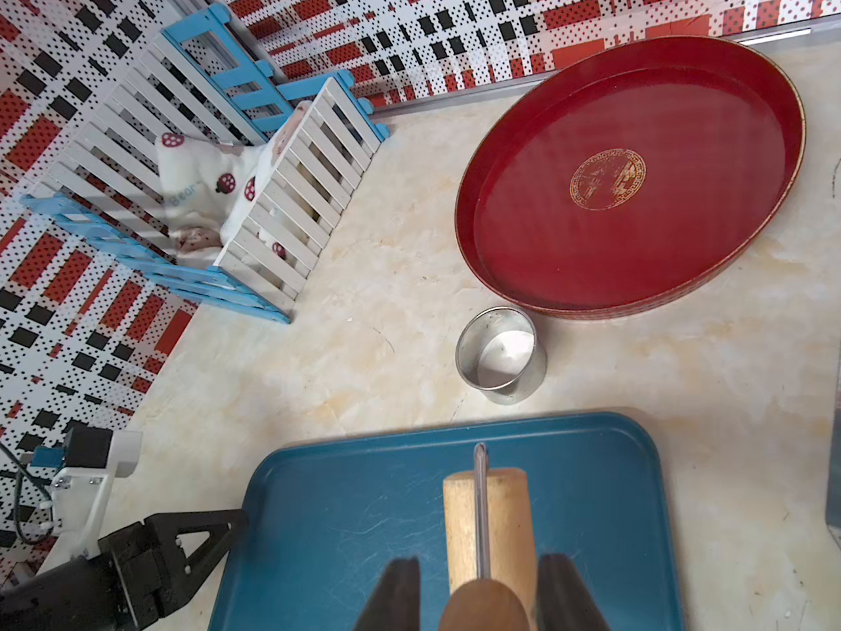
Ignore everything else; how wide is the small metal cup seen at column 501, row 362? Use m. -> 0.080m
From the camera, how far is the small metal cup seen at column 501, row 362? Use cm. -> 38.9cm
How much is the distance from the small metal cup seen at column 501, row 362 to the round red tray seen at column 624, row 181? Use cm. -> 19.7cm
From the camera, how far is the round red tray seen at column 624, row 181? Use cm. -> 41.3cm
